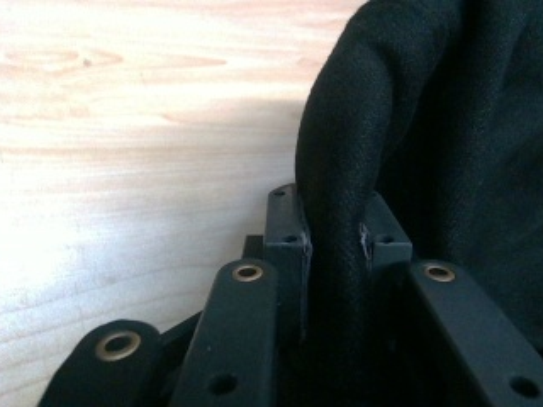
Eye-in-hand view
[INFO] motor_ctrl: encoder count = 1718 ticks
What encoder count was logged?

The logged encoder count was 1718 ticks.

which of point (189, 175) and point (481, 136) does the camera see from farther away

Point (189, 175) is further away.

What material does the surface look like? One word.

Wood

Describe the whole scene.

A black gripper is holding a fold of dark fabric between its two fingers. The fabric spreads out to the right, and a pale surface with wood grain fills the left side. The gripper's arms have brass-coloured rings around some of their holes.

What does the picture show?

It shows a black gripper pinching a piece of dark cloth over a light wood-grained surface.

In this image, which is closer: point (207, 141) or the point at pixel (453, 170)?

It looks like the point at pixel (453, 170) is nearer.

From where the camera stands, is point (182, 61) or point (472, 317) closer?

point (472, 317)

